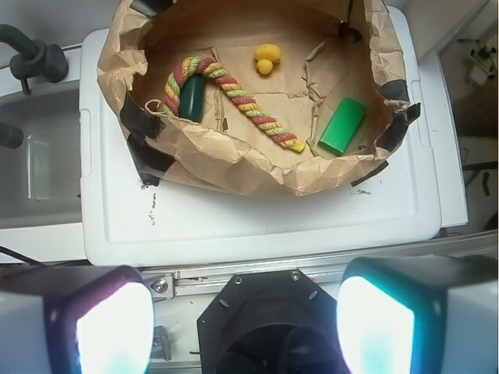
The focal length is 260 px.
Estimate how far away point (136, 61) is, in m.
0.20
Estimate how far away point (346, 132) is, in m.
0.28
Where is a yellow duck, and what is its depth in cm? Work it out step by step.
Position in the image: (267, 54)
Edges: (267, 44), (267, 74)
Apparent size = 74 - 44 = 30 px
Real size ≈ 3.3 cm
Depth = focal length * real size / apparent size = 260 * 3.3 / 30 = 28.6 cm
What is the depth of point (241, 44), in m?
0.30
